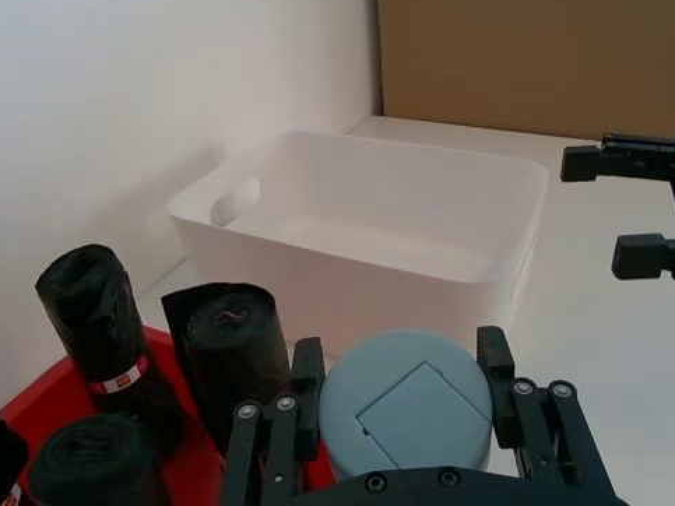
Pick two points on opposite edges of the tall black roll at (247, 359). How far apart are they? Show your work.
Actual span ~ 4.9 cm
Opposite edges: (186, 376), (285, 349)
Span in the image = sqrt((285 - 186)**2 + (376 - 349)**2) = 103 px
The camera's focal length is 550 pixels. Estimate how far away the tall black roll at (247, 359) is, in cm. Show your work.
Depth = focal length * actual span / span in the image = 550 * 4.9 / 103 = 26.2 cm
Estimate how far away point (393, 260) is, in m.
0.577
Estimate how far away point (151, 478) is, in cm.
21.1
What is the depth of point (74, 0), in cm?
44.3
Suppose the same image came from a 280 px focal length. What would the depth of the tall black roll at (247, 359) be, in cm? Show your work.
Depth = focal length * actual span / span in the image = 280 * 4.9 / 103 = 13.3 cm
